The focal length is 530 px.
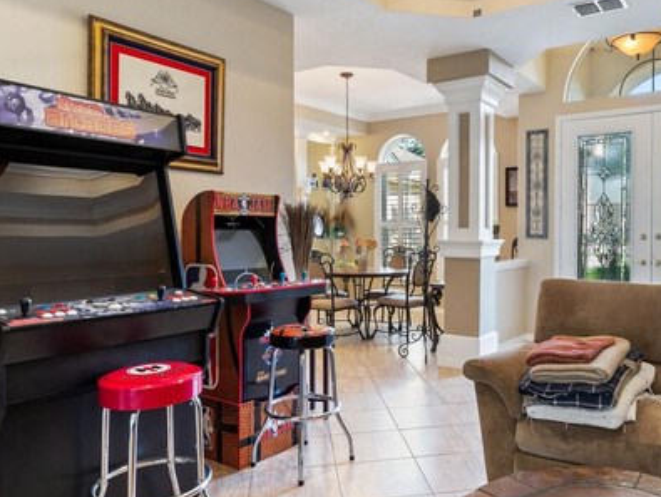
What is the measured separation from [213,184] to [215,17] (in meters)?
1.06

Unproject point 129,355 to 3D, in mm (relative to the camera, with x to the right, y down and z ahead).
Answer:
(-842, 454, 2462)

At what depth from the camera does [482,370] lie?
2.38 metres

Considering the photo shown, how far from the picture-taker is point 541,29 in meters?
3.86

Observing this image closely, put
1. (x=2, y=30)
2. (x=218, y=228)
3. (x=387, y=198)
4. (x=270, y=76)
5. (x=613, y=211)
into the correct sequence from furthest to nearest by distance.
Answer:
1. (x=387, y=198)
2. (x=613, y=211)
3. (x=270, y=76)
4. (x=218, y=228)
5. (x=2, y=30)

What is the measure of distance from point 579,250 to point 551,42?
88.7 inches

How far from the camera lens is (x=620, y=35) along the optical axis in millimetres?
4036

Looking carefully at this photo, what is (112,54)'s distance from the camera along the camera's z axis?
2952 mm

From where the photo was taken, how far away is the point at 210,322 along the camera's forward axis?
8.56ft

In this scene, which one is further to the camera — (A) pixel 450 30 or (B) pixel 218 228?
(A) pixel 450 30

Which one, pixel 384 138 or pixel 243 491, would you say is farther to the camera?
pixel 384 138

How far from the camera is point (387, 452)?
124 inches

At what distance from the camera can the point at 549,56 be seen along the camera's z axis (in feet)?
17.7

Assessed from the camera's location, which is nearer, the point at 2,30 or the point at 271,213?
the point at 2,30

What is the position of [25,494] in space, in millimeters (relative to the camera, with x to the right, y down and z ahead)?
(-1086, 890, 2173)

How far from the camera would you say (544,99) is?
550 cm

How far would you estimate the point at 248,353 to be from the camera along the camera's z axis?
3094mm

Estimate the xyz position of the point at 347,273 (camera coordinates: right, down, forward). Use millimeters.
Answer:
(227, 282, 6172)

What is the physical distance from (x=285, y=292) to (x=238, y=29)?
1.82 meters

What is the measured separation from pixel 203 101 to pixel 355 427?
232 cm

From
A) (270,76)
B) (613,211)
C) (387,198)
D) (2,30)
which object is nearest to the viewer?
(2,30)

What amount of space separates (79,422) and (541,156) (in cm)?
495

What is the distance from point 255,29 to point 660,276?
4311 mm
